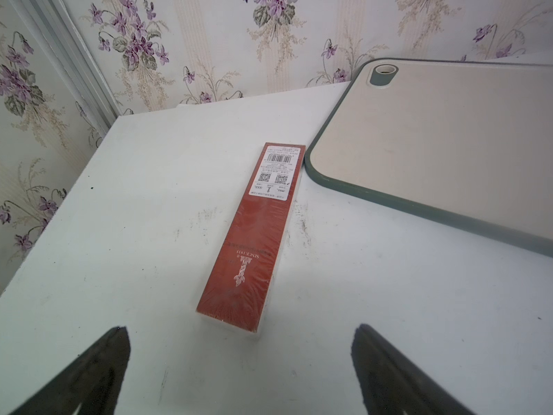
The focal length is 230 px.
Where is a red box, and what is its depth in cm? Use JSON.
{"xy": [234, 297], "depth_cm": 17.7}
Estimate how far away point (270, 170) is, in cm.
25.5
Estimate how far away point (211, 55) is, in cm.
38.3
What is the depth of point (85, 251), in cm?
24.3
